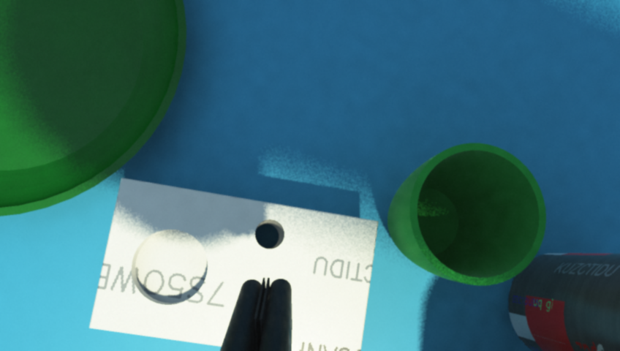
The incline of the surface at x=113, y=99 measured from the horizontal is 0°.
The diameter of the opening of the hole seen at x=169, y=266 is 31 millimetres.
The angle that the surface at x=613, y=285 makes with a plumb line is 0°.
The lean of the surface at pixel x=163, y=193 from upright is 90°.
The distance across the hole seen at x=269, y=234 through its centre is 13 millimetres.
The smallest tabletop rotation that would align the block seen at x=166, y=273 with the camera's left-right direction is 9°.
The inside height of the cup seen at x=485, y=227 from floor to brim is 61 millimetres.
